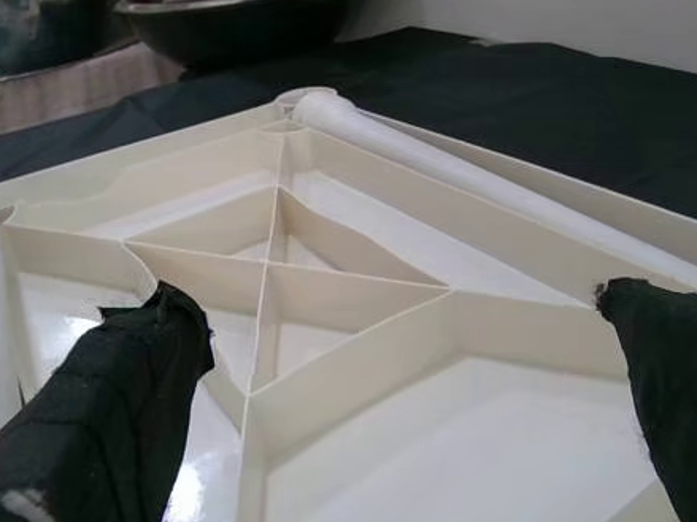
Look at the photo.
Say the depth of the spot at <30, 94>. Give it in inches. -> 40.2 in
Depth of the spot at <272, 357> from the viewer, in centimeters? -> 29.1 cm
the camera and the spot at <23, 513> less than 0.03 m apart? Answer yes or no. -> no
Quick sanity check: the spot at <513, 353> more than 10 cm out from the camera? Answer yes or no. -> yes
